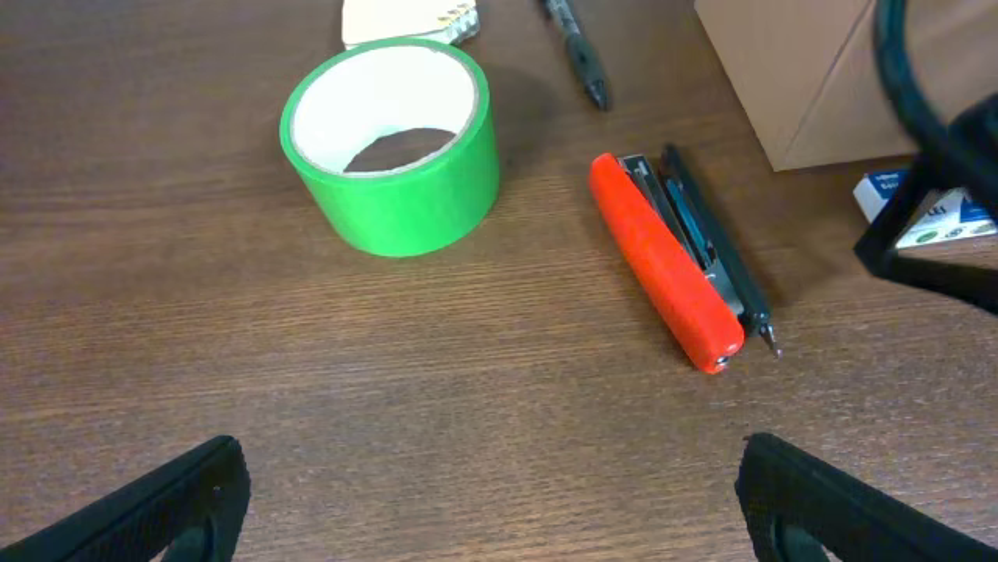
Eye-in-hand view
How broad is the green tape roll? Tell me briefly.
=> Close to 3.2 inches.
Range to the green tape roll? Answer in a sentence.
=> It's about 9.7 inches away.
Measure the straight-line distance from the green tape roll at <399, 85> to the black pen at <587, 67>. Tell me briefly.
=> Just about 4.0 inches.
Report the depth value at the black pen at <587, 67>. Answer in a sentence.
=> The depth is 10.8 inches.
